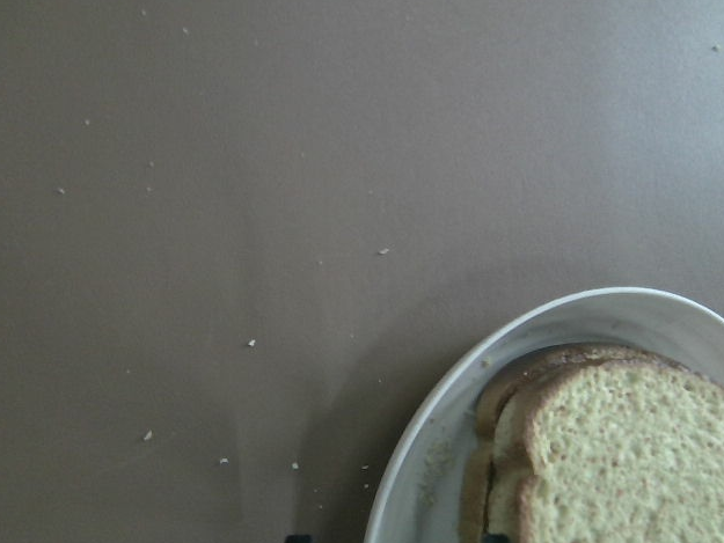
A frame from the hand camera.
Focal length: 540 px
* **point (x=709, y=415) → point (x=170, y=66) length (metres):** 0.220
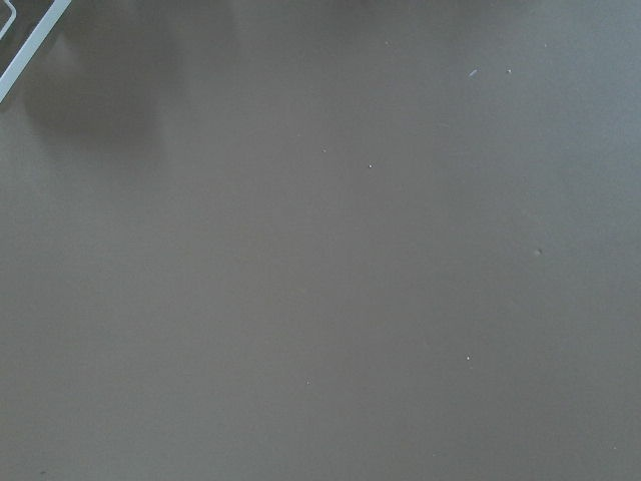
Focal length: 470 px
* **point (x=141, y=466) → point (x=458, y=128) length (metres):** 0.393
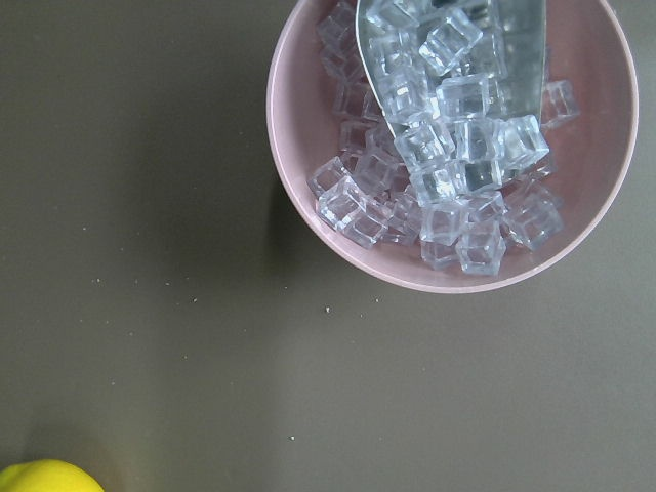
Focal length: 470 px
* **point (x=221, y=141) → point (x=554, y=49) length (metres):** 0.230
